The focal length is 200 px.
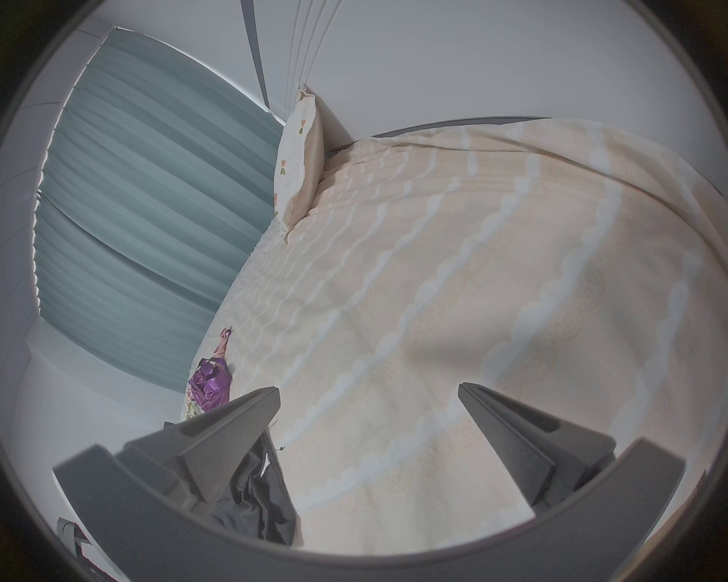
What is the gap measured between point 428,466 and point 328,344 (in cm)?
15.5

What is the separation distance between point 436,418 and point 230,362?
0.56 meters

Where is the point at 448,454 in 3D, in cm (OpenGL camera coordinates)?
(5.2, -9.9, -9.1)

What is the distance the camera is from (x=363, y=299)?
8.37 inches

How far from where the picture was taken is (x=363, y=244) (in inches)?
10.44

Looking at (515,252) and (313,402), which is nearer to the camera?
(515,252)

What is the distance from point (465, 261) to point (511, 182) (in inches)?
3.72

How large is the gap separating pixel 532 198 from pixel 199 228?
1792mm

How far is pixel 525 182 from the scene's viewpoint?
12.7cm

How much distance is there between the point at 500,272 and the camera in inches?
4.80

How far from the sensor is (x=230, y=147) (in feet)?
3.30

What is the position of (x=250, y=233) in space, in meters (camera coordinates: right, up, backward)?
(-0.890, 0.453, -1.383)

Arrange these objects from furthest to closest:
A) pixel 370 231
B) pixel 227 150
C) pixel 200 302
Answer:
pixel 200 302 > pixel 227 150 > pixel 370 231

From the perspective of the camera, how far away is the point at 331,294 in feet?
0.86

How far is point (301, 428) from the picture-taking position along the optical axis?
0.18 meters

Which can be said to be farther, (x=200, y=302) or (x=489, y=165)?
(x=200, y=302)

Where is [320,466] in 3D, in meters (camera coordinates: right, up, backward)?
(-0.039, -0.165, -0.144)

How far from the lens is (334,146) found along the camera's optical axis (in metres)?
0.65

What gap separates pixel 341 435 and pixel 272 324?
0.867 ft

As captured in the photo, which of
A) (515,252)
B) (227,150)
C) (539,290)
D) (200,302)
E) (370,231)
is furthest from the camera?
(200,302)

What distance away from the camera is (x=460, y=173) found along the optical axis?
7.51 inches

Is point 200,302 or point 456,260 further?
point 200,302

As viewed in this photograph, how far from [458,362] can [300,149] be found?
57.8 centimetres
